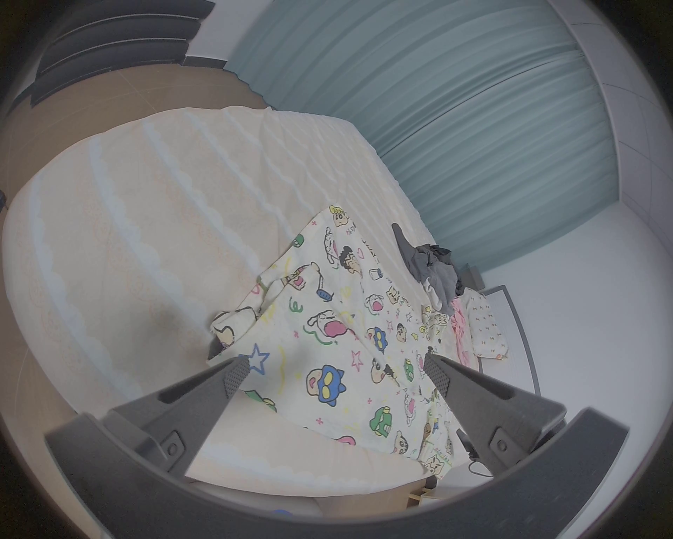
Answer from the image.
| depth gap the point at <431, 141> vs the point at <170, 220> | 97.8cm |
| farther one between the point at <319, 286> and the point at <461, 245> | The point at <461, 245> |
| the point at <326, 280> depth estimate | 24.0cm |
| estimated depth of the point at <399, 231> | 58.4cm |
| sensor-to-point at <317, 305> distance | 19.8cm |
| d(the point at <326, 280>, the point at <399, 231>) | 43.5cm |
